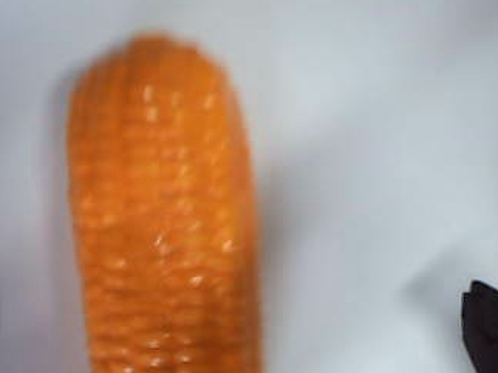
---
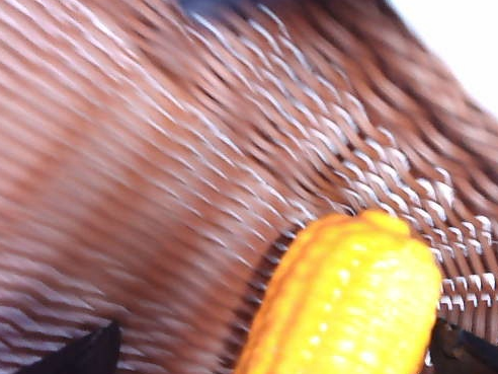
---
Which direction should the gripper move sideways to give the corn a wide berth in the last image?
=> left
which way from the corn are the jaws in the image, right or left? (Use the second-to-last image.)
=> right
